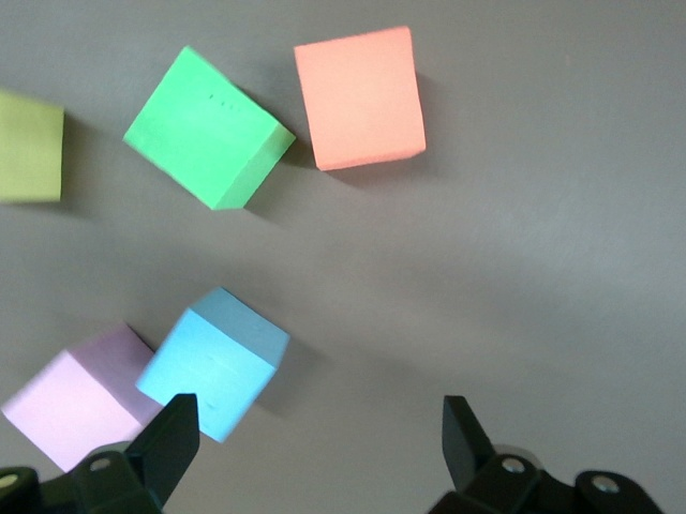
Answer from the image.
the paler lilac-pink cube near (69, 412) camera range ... 24.6 cm
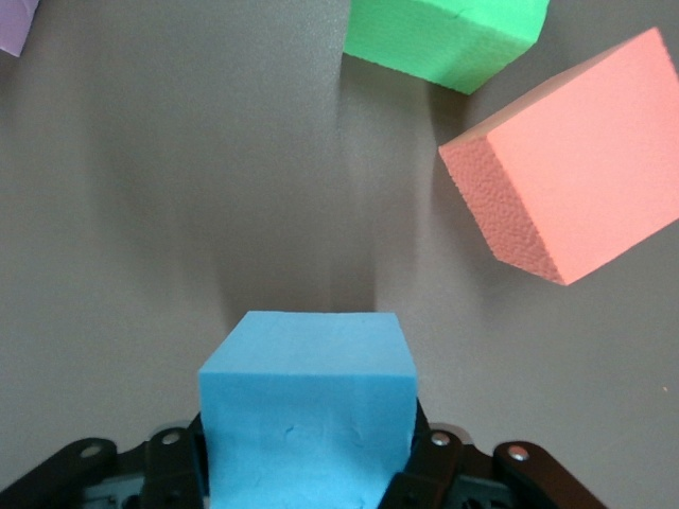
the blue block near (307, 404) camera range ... 11.1 cm
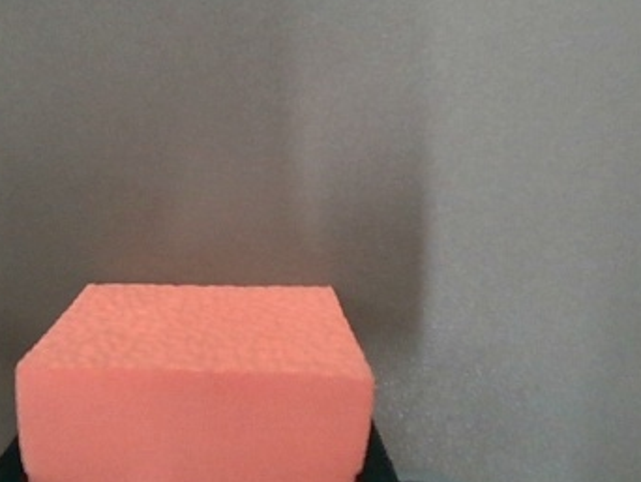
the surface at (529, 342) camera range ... 18.5 cm
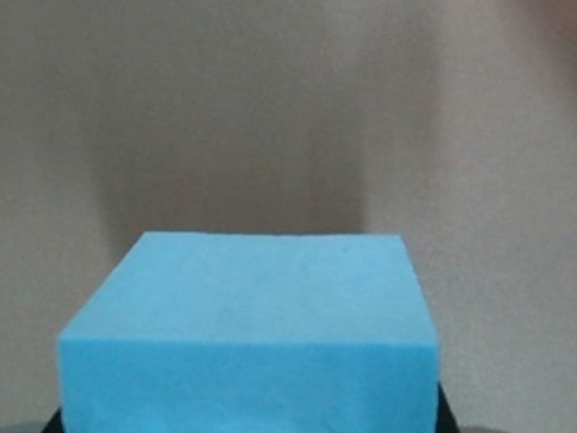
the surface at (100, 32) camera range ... 19.1 cm
